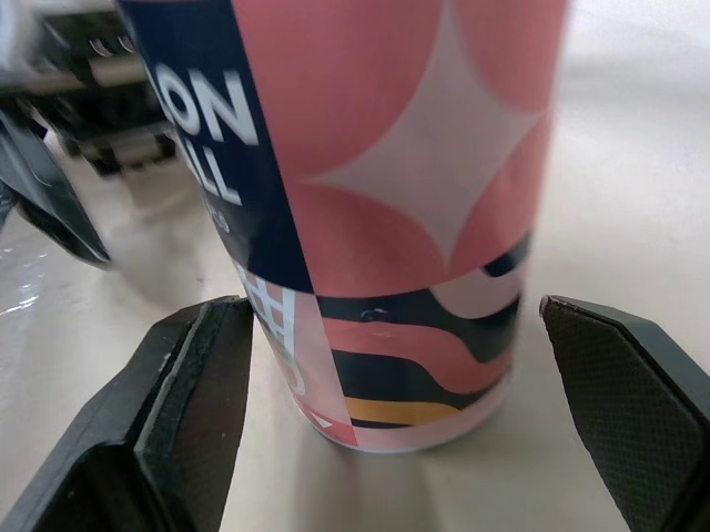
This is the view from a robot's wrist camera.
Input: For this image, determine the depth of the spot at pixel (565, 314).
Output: The camera is 90 millimetres from the spot at pixel (565, 314).
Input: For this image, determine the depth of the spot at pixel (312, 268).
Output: The camera is 67 millimetres from the spot at pixel (312, 268).
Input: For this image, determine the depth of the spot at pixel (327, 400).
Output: The camera is 93 millimetres from the spot at pixel (327, 400).
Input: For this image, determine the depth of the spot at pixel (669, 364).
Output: The camera is 65 millimetres from the spot at pixel (669, 364).
